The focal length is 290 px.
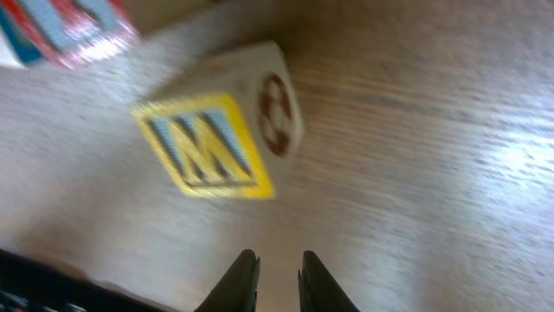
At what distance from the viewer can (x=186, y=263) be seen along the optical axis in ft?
0.62

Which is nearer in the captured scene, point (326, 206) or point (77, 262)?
point (326, 206)

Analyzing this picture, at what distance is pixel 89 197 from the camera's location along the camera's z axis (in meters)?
0.17

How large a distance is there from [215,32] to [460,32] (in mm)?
63

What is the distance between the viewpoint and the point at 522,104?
0.07m

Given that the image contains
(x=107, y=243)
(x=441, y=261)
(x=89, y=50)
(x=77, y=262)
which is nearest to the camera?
(x=89, y=50)

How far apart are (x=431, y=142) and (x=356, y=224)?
4.7 cm

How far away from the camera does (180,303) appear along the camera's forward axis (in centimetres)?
24.2

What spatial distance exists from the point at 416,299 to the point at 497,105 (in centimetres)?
10.2

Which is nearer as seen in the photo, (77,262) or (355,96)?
(355,96)

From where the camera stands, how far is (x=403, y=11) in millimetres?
68

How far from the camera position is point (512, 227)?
9.5 centimetres

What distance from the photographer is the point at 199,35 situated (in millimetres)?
88

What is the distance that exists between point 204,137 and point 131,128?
69mm

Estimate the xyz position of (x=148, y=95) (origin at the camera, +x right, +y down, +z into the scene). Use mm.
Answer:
(-48, -23, 109)

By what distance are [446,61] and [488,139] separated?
0.03 m

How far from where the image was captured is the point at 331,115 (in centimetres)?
9.1

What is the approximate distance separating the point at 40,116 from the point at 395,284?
185 millimetres

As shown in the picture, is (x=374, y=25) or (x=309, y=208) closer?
(x=374, y=25)

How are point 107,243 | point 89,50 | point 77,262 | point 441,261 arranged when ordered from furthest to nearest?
point 77,262 → point 107,243 → point 441,261 → point 89,50

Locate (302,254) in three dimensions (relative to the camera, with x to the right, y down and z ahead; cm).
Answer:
(1.2, 4.8, 14.2)

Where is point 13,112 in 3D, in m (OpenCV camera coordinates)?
(-0.130, -0.022, 0.143)

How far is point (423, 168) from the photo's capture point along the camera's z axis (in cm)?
9.2
